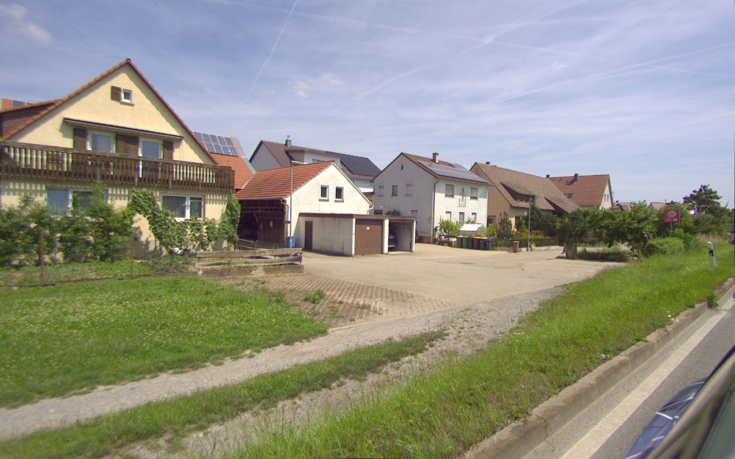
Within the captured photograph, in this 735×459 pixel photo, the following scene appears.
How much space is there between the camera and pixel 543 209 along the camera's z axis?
46263mm

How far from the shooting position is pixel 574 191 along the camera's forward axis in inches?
2975

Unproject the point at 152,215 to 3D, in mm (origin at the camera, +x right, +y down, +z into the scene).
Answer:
(-9300, -403, 16860)

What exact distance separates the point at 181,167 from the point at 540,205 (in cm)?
4145

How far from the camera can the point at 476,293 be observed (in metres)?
10.9

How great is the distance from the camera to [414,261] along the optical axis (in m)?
20.6

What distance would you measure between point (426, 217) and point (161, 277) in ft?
99.6

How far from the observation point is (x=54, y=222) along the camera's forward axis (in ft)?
46.1

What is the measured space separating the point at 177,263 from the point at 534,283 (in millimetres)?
13355

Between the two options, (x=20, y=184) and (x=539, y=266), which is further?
(x=539, y=266)

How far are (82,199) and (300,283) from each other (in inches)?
445

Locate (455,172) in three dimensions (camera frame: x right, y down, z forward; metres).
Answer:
(10.15, -5.57, 41.61)

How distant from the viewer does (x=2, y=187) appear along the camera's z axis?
47.1 feet

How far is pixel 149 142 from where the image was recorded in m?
19.8

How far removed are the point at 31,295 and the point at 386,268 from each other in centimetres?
1205

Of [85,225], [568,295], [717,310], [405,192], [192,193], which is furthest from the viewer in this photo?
[405,192]

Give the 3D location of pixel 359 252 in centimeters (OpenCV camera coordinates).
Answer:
(-21, 164, 2381)

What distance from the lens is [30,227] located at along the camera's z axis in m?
13.7

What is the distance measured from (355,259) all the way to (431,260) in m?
4.45

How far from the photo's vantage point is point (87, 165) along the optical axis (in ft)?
52.0

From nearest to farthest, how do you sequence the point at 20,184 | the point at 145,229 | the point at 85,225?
the point at 20,184 → the point at 85,225 → the point at 145,229

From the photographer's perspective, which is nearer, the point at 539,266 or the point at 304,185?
the point at 539,266

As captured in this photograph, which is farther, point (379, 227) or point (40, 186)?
point (379, 227)
